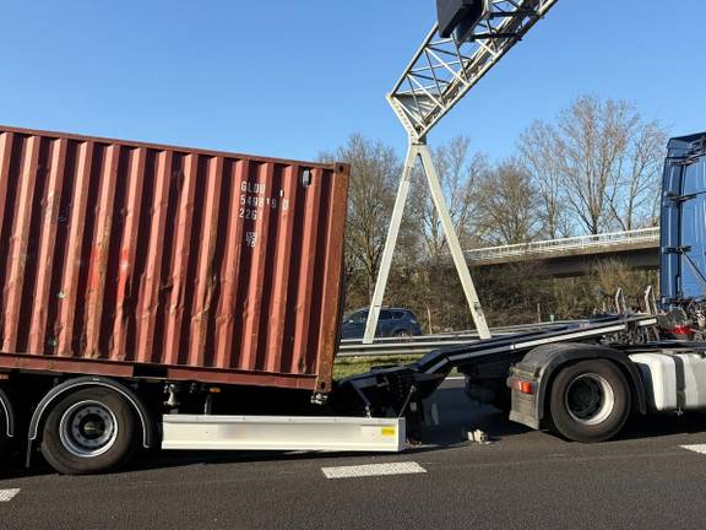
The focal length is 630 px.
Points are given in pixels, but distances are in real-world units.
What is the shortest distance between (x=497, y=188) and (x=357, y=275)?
16252 mm

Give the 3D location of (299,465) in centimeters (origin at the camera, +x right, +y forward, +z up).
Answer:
(-51, 604, -192)

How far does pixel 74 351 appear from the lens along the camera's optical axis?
18.3 ft

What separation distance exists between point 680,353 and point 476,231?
4087cm

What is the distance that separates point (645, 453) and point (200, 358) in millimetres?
4446

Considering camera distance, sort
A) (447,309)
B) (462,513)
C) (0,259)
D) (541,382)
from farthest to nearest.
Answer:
(447,309) → (541,382) → (0,259) → (462,513)

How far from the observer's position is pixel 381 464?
604cm

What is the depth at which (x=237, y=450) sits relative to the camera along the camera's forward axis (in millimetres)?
6315

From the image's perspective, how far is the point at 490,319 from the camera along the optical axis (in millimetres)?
36502

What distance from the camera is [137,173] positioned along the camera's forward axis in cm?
581

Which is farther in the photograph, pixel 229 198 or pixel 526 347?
pixel 526 347

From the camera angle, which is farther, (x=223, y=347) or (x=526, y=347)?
(x=526, y=347)

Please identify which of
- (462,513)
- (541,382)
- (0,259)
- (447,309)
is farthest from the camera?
(447,309)

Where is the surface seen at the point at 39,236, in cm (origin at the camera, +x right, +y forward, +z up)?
(-283, 559, 26)

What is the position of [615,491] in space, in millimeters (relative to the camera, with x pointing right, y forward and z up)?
(2103, 5175, -1813)

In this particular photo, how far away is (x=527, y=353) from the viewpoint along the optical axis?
727cm

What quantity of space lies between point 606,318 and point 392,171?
32.0 metres

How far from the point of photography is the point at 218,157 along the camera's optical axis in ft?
19.6

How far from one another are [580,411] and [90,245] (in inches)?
206

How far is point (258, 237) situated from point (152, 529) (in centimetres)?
271

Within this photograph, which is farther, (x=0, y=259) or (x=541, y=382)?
(x=541, y=382)

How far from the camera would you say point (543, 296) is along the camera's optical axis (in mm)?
39721

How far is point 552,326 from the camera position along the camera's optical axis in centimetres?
925
